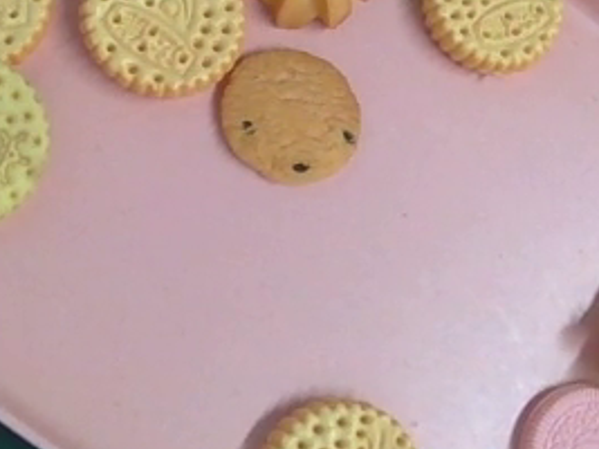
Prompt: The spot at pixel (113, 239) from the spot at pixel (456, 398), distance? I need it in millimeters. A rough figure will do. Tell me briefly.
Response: About 113 mm.

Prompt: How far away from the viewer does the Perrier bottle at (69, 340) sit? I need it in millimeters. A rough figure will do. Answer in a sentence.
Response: I can't find the Perrier bottle in this picture.

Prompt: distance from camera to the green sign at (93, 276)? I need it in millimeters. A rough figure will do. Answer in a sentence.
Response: I don't see a green sign.

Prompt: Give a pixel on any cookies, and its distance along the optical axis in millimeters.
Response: (162, 19), 278 mm

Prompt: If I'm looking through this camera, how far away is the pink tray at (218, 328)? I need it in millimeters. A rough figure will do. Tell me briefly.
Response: Approximately 281 mm.

